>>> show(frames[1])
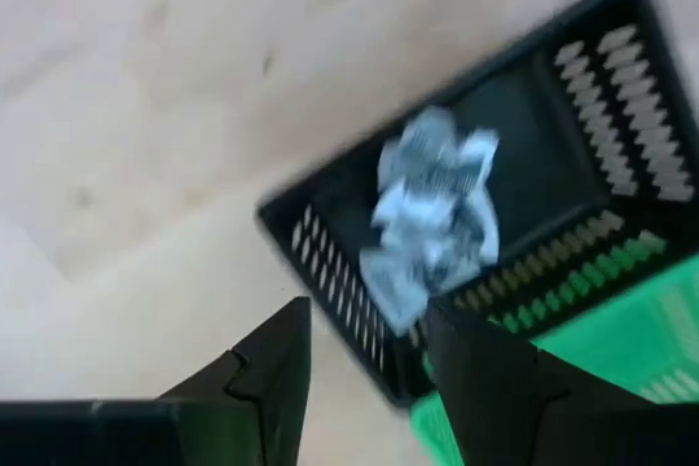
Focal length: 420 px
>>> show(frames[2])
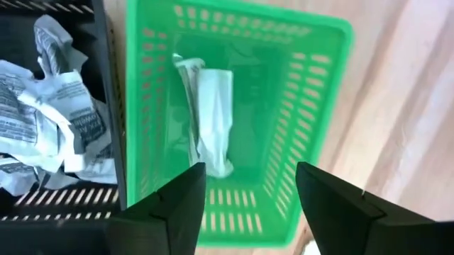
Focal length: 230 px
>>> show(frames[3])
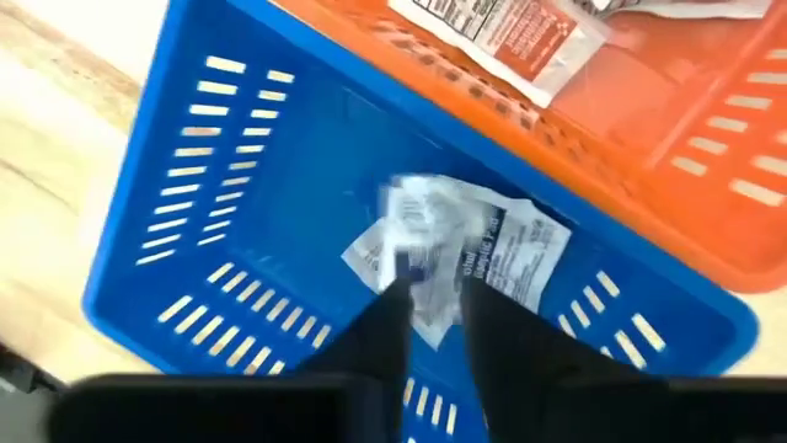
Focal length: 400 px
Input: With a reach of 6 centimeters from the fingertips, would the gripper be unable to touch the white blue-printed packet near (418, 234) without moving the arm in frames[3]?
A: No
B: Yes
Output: A
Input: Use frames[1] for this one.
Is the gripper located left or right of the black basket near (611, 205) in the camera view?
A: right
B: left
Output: B
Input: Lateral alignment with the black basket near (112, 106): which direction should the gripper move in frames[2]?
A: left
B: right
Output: A
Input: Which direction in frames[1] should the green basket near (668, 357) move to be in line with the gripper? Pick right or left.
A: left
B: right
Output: A
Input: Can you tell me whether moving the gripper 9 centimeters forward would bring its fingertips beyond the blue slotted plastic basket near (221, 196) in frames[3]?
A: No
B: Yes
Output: B
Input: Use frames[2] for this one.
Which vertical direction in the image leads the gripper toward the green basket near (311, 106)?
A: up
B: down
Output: A
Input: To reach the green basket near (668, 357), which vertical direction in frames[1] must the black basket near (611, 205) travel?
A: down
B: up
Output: A
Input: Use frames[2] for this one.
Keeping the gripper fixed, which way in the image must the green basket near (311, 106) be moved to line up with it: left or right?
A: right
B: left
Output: B
